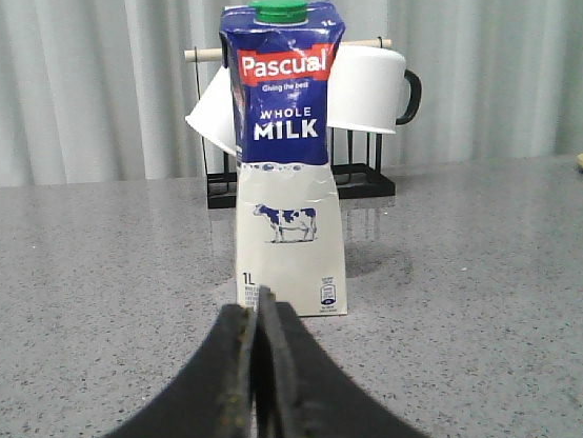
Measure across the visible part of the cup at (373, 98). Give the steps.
Physical size: about 8.7 cm
Edge pixels: (369, 132), (379, 48)
Size in the image = sqrt((379 - 369)^2 + (132 - 48)^2) = 85 px
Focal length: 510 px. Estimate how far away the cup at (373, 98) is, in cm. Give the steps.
Distance from the camera = focal length * physical size / size in the image = 510 * 8.7 / 85 = 52.2 cm
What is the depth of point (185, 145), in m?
0.783
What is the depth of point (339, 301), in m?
0.345
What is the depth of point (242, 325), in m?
0.099
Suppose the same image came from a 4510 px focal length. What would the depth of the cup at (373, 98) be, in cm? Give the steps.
Distance from the camera = focal length * physical size / size in the image = 4510 * 8.7 / 85 = 461.6 cm
